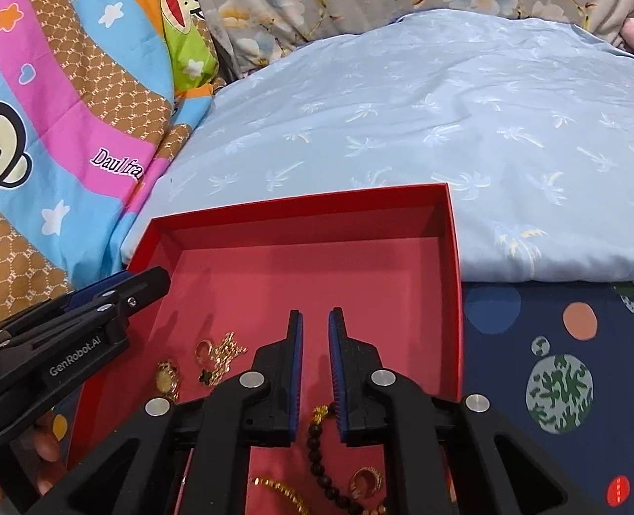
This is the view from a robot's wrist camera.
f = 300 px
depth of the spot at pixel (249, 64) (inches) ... 33.7
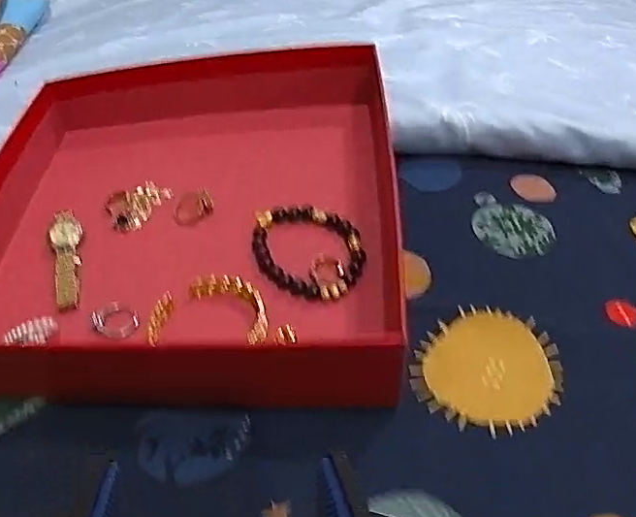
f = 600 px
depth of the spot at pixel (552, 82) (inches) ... 17.8
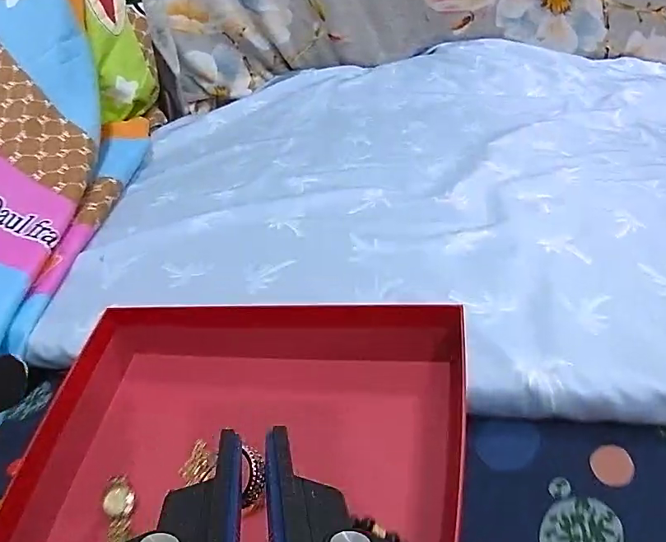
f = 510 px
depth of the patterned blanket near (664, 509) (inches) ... 8.9
